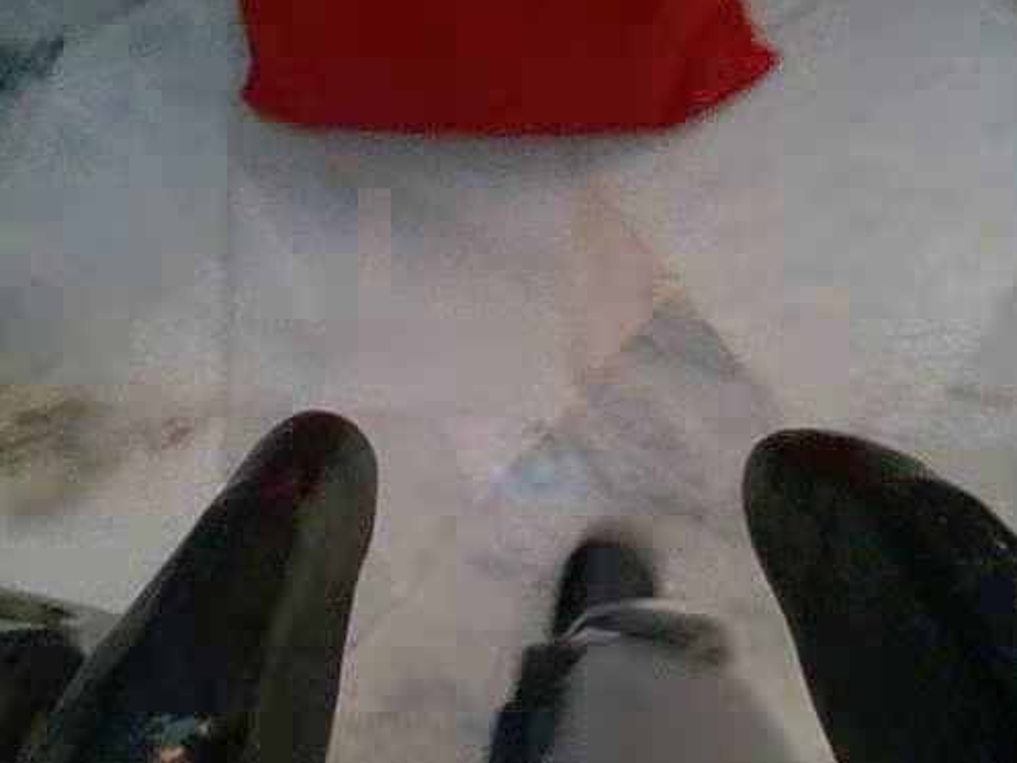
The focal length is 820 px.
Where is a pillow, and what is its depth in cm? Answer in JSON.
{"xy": [488, 17], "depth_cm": 49.6}
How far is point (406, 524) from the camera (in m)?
0.621
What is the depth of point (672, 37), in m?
0.537
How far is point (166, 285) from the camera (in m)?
0.657
